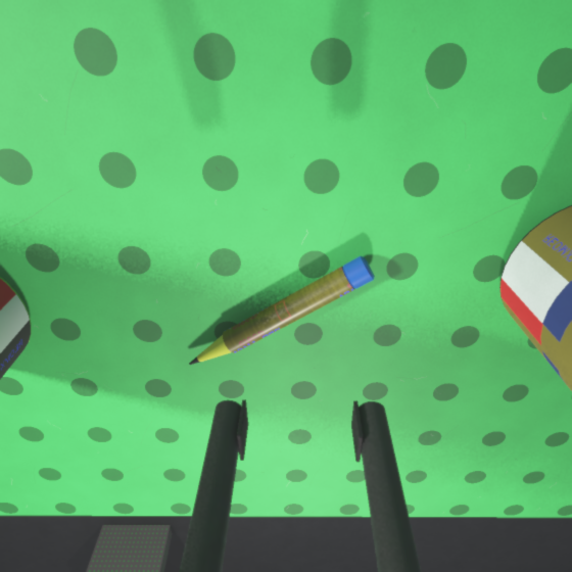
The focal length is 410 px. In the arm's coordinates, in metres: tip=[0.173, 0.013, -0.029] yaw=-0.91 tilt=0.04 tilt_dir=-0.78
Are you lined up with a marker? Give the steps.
Marker: pixel (290, 308)
Spot straight below the gripper: (293, 303)
Gap right in the picture: about -0.002 m
Gap up in the picture: about -0.002 m
Picture right, in the arm's axes = (cos(yaw), sin(yaw)) = (cos(-0.91), sin(-0.91)) = (0.614, -0.790)
Picture up, in the arm's axes = (-sin(yaw), cos(yaw)) = (0.790, 0.614)
Move = gap right * picture right + gap up * picture up = -0.002 * (0.614, -0.790) + (-0.002) * (0.790, 0.614) = (-0.003, 0.000) m
New position = tip + move = (0.173, 0.013) + (-0.003, 0.000) = (0.170, 0.013) m
Length of the move = sqrt((-0.003)^2 + 0.000^2) = 0.003 m
Lined up (within 0.02 m)? 0.003 < 0.02, so yes
